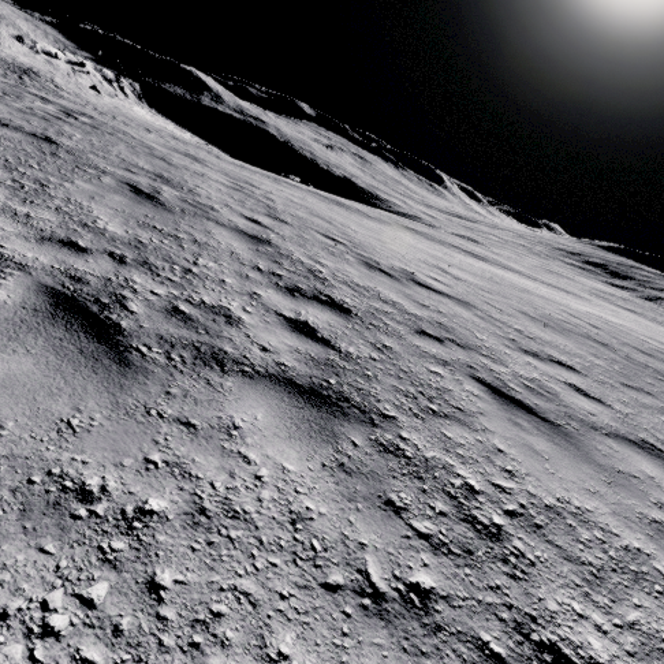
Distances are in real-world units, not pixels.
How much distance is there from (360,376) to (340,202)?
5173 cm

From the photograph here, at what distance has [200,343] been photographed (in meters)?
3.34

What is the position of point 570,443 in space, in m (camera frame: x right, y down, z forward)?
(2.32, 1.07, 4.29)

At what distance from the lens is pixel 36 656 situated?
1.38m

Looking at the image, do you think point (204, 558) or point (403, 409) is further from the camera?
point (403, 409)

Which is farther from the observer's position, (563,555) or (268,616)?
(563,555)

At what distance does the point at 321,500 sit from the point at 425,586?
643 mm

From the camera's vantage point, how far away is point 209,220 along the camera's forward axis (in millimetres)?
6587

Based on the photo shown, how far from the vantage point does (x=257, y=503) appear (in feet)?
7.26

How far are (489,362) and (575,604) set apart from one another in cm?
342

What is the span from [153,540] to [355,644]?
0.91 meters

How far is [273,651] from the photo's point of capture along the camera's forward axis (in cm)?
165

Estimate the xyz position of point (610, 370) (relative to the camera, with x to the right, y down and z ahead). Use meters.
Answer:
(4.96, 0.68, 7.82)

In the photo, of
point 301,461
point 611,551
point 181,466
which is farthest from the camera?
point 611,551

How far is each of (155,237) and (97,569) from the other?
13.5ft

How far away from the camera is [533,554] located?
2.66 m

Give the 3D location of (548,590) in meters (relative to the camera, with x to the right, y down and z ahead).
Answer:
(1.18, 1.41, 2.44)

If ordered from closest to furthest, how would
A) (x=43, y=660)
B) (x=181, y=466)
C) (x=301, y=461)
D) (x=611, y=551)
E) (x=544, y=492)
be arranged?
1. (x=43, y=660)
2. (x=181, y=466)
3. (x=301, y=461)
4. (x=611, y=551)
5. (x=544, y=492)

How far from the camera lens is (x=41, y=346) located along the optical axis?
262 centimetres

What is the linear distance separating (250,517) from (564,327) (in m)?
10.1

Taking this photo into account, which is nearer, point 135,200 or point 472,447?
point 472,447

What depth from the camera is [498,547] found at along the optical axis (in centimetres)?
260

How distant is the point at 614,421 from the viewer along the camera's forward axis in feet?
17.7
